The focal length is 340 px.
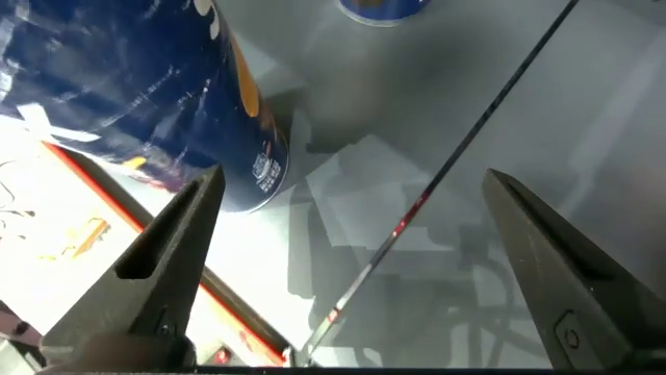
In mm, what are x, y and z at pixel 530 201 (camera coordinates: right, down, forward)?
(58, 4, 99)

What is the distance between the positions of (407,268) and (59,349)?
0.160 metres

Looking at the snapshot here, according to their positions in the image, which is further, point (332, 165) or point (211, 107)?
point (332, 165)

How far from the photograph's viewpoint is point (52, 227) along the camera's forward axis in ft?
0.675

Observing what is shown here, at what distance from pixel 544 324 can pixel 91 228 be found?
23.1 cm

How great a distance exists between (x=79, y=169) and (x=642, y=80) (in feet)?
1.202

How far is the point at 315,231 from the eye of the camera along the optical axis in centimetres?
19.8

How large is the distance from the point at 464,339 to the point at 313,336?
8.0cm

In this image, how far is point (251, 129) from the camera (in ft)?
0.463

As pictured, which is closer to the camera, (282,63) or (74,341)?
(74,341)

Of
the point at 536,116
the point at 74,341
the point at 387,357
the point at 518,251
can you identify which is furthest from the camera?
the point at 536,116

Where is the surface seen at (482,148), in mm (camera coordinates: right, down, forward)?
(93, -23, 212)

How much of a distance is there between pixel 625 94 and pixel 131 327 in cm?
29.0

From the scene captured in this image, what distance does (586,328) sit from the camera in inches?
2.84

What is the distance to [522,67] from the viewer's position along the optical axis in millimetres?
227

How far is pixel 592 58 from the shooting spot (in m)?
0.228

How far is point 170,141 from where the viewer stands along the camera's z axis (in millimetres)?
107

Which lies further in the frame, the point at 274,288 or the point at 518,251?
the point at 274,288

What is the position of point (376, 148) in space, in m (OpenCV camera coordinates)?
(0.028, -0.023, 0.213)

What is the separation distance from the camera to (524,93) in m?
0.222

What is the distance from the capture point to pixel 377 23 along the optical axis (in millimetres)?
239

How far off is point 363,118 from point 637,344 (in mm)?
176

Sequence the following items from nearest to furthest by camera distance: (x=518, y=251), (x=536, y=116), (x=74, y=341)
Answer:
(x=74, y=341), (x=518, y=251), (x=536, y=116)
